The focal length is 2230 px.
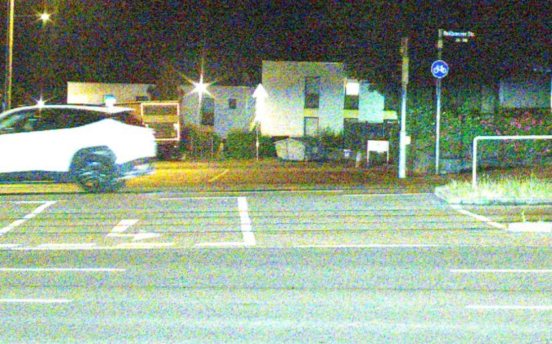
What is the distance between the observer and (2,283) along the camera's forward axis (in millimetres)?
19266

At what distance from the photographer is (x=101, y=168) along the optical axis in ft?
132

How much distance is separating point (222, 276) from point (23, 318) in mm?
4016

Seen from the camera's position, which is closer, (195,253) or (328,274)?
(328,274)

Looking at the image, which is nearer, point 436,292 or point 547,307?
point 547,307

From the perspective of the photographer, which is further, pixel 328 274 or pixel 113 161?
pixel 113 161

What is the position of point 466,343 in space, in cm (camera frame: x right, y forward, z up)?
(127, 1483, -113)

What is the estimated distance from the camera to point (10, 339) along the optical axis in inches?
577

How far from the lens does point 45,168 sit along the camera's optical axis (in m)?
40.3

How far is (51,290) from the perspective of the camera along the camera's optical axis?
60.6ft

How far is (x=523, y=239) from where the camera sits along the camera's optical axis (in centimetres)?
2482

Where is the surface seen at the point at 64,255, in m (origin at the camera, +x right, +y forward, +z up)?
(-2.12, 22.61, -0.83)

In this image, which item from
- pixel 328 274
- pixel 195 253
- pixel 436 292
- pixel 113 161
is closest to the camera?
pixel 436 292

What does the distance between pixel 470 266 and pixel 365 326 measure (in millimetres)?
4999

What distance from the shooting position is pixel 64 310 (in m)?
16.6

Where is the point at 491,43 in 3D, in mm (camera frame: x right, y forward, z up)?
(5617, 57924, 3337)

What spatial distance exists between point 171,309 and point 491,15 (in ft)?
138

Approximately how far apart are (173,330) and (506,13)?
4327 cm

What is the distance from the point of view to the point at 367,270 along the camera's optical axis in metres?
20.4

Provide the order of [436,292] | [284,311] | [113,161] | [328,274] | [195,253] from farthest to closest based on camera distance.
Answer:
1. [113,161]
2. [195,253]
3. [328,274]
4. [436,292]
5. [284,311]

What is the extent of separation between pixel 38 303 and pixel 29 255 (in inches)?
220

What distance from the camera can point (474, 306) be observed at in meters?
17.2

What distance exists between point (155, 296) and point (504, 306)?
9.22 feet
